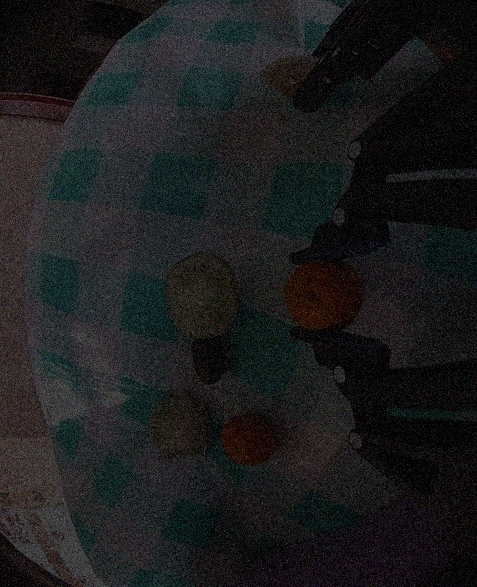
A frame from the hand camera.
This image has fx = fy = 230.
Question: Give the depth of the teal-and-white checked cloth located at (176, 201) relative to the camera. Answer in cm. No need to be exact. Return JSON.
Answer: {"answer_cm": 18}

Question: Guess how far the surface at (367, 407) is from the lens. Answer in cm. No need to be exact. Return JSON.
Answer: {"answer_cm": 7}

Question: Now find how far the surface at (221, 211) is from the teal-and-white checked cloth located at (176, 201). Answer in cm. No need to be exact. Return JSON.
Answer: {"answer_cm": 4}

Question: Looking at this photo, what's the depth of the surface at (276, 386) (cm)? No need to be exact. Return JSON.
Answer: {"answer_cm": 15}

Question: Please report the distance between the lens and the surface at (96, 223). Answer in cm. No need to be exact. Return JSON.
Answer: {"answer_cm": 17}

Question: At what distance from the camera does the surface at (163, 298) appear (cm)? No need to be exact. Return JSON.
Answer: {"answer_cm": 19}

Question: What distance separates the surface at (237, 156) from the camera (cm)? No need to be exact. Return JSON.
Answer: {"answer_cm": 17}

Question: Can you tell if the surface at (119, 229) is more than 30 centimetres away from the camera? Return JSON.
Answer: {"answer": false}

